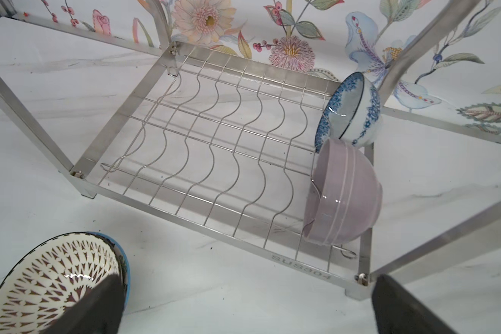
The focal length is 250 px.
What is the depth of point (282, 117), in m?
0.461
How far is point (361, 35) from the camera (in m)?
0.455
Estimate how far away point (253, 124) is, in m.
0.449
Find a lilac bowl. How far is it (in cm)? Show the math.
Position in the image: (344, 193)
Edge pixels: (335, 243), (356, 148)
Span in the image = √((356 − 335)² + (243 − 148)²) = 97 px
Actual span ≈ 9.4 cm
Distance from the camera = focal length × actual span ÷ span in the image = 250 × 9.4 ÷ 97 = 24.2 cm
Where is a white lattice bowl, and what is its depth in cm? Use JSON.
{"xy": [71, 261], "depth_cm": 28.8}
